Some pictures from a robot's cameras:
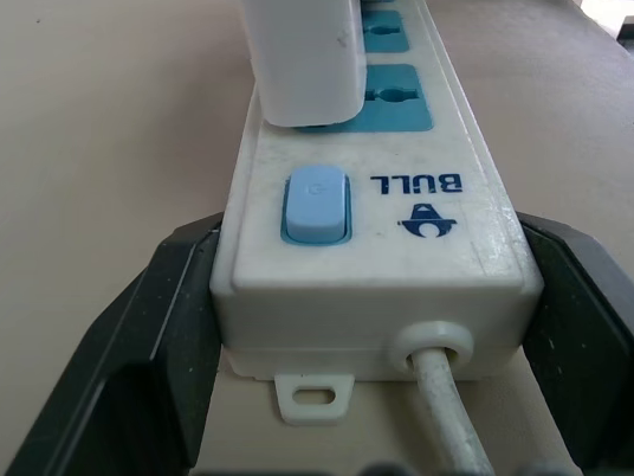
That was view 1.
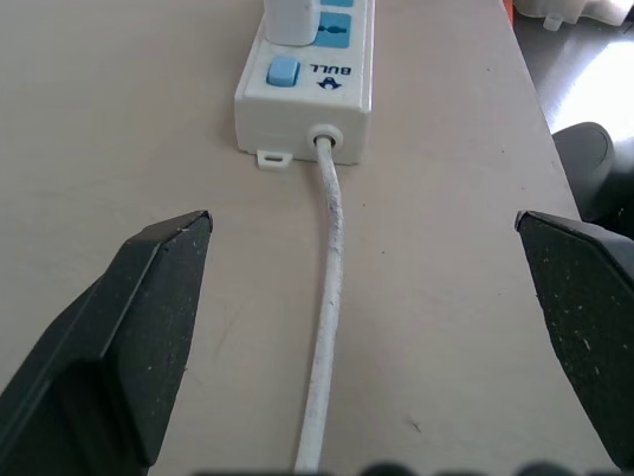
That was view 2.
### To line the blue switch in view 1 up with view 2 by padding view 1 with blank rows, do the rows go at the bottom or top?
bottom

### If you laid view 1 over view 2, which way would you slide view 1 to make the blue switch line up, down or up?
up

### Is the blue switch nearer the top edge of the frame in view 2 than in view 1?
yes

